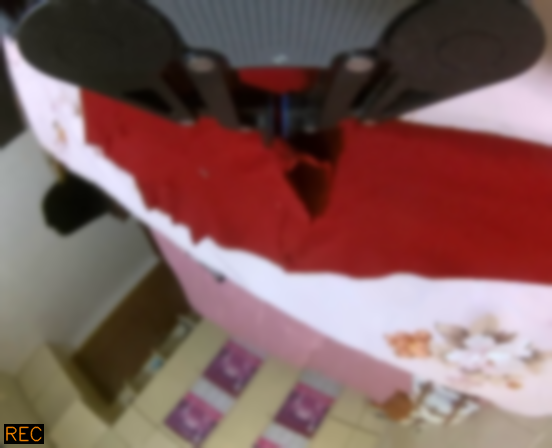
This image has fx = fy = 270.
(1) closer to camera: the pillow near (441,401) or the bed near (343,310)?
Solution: It's the bed.
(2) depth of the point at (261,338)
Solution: About 156 centimeters.
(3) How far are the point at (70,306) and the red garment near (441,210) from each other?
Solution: Straight line: 355 centimeters.
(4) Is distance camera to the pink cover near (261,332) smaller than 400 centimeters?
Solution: yes
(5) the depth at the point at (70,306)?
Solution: I'd estimate 243 centimeters.
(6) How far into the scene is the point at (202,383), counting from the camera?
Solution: Somewhere near 215 centimeters.
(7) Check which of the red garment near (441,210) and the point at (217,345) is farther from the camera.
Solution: I'd go with the point at (217,345).
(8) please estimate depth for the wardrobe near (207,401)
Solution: 203 centimeters from the camera.
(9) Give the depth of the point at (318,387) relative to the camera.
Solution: It's roughly 212 centimeters from the lens.
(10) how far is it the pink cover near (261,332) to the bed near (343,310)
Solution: Close to 127 centimeters.
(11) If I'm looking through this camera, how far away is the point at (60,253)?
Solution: It's roughly 216 centimeters from the lens.
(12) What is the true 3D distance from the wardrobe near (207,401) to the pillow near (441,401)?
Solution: Approximately 196 centimeters.
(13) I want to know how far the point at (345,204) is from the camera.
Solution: 18 centimeters or so.
